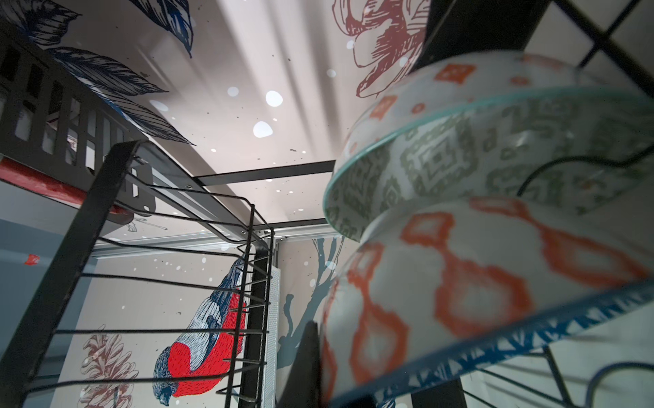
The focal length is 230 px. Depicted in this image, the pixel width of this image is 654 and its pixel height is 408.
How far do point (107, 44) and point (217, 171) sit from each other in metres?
0.225

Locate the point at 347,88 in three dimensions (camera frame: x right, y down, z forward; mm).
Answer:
(27, -134, 292)

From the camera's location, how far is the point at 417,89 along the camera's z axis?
0.233ft

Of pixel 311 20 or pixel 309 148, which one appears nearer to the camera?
pixel 311 20

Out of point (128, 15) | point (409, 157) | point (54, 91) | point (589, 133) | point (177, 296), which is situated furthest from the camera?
point (177, 296)

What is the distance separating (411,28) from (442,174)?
171 mm

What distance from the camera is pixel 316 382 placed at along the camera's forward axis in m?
0.067

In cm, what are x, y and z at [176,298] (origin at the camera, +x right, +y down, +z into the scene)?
(-42.2, 26.1, 65.0)

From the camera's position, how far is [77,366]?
619mm

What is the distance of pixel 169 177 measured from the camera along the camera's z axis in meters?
0.161

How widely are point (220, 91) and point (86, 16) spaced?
0.409ft

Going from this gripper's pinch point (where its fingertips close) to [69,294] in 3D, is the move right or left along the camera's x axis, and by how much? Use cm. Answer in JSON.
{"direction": "left", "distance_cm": 10.7}

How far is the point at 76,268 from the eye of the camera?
0.100 m

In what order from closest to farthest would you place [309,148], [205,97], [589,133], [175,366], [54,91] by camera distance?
[589,133] → [54,91] → [205,97] → [309,148] → [175,366]

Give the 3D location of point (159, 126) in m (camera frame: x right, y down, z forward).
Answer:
(-0.246, -0.104, 0.340)

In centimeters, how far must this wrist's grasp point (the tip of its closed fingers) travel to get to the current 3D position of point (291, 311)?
55.1

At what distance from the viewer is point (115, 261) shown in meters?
0.723

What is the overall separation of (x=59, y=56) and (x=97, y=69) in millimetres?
32

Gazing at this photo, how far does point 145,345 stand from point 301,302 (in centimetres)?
43.6

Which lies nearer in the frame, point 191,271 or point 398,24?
point 398,24

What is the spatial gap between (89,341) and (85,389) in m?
0.110

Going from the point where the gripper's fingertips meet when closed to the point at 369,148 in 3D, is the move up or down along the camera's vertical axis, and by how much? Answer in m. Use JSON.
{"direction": "up", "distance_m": 0.066}

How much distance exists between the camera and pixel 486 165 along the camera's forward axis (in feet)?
0.429

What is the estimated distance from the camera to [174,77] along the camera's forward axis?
0.274 metres

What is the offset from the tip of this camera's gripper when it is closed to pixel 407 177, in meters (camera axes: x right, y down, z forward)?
(0.054, -0.064, 0.053)

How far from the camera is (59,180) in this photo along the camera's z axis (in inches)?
6.36

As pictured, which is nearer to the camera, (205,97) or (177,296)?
(205,97)
